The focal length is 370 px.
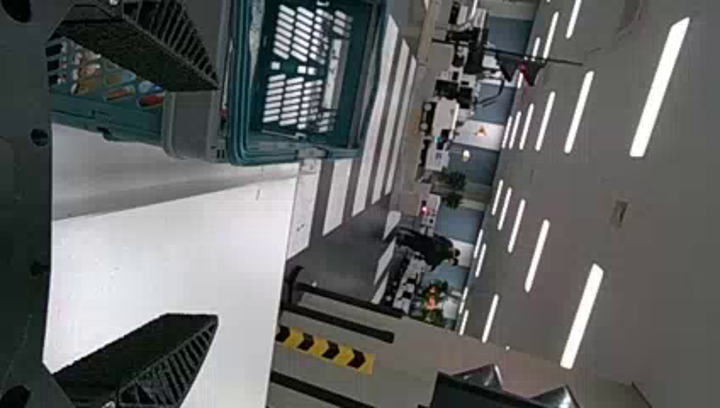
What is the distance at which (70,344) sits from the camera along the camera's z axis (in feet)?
1.047

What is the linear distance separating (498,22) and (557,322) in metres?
10.462

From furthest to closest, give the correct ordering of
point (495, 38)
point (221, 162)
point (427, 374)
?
1. point (495, 38)
2. point (427, 374)
3. point (221, 162)

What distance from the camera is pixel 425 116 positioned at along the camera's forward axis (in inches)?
295.37

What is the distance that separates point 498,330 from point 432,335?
17.335ft

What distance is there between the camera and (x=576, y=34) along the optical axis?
7.066 m

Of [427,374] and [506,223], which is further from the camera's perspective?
[506,223]

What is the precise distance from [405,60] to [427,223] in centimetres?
786.6

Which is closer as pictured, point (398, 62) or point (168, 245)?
point (168, 245)

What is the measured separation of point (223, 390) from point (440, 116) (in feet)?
23.527

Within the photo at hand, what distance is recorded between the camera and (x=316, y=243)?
331.2 centimetres

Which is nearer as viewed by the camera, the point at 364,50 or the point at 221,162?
the point at 221,162

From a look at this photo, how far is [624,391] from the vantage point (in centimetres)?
266.8

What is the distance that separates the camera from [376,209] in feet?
18.618

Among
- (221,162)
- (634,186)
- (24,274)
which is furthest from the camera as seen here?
(634,186)

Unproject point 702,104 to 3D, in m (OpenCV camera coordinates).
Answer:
(2.628, -0.753, 2.808)

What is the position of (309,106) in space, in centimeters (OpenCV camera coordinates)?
(-6.7, -12.8, 48.9)

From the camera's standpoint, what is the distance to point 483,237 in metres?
11.941

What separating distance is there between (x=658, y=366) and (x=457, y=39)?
6.257 metres

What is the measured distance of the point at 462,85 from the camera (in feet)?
30.465

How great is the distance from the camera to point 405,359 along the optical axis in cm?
262.3

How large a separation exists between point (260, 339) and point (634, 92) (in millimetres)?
4829

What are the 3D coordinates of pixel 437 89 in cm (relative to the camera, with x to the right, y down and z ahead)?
(185.1, -271.7, 883.0)
